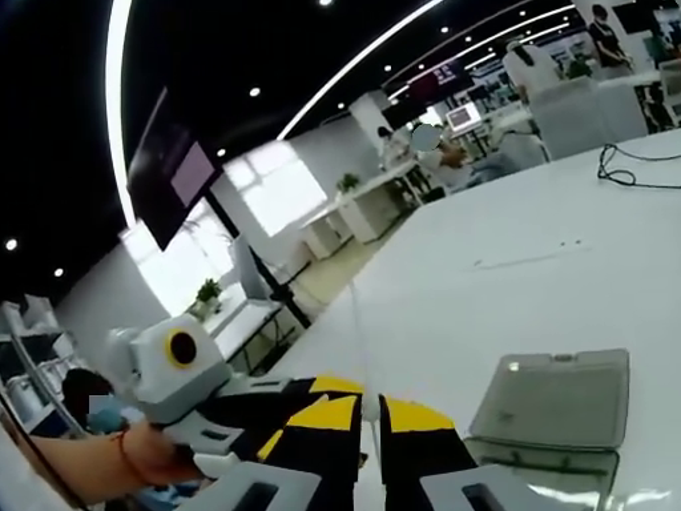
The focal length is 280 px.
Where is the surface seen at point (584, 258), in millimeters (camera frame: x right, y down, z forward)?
(407, -2, 342)

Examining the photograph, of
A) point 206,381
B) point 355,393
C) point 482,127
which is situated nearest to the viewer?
point 355,393

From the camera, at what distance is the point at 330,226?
5.23 m

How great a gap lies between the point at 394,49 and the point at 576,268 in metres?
5.51

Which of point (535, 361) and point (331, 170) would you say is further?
point (331, 170)

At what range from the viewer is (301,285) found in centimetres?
461.8

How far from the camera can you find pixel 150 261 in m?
4.12

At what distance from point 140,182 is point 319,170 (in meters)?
5.39

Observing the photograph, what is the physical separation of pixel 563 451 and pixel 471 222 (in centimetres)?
71.1

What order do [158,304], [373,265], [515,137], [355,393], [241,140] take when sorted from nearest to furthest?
[355,393]
[373,265]
[515,137]
[158,304]
[241,140]

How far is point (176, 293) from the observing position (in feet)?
13.79

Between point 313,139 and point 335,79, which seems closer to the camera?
point 335,79

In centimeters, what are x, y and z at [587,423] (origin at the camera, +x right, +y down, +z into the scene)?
(22.0, 15.1, 14.4)

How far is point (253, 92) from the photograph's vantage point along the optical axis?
375.8 cm

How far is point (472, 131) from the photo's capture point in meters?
2.36

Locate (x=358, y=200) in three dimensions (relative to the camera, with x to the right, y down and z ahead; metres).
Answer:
(0.253, -0.809, 4.060)

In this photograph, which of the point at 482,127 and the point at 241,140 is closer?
the point at 482,127

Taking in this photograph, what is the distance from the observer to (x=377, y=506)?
0.23 m

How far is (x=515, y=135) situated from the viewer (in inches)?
74.98

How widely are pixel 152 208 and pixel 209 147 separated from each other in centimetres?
47.4

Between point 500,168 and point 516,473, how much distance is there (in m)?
2.28

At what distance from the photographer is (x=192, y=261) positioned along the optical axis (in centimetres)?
446.5

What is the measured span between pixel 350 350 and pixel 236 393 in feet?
1.40
